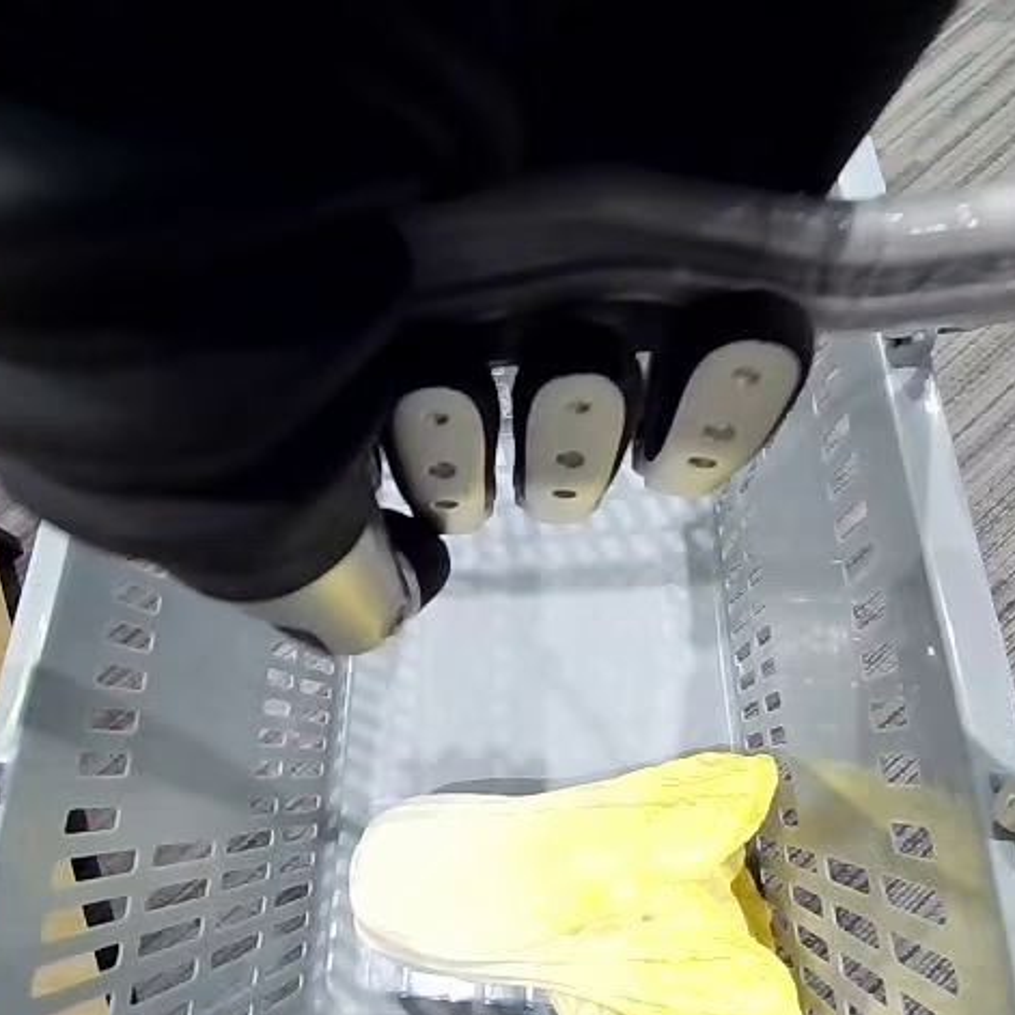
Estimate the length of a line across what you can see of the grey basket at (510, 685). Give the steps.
True span: about 22.8 cm
Endpoints: (1, 685), (1009, 685)
Span in pixels = 1009 - 1 = 1008 px
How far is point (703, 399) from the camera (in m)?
0.081
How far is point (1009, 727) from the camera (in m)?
0.117
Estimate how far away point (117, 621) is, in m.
0.206
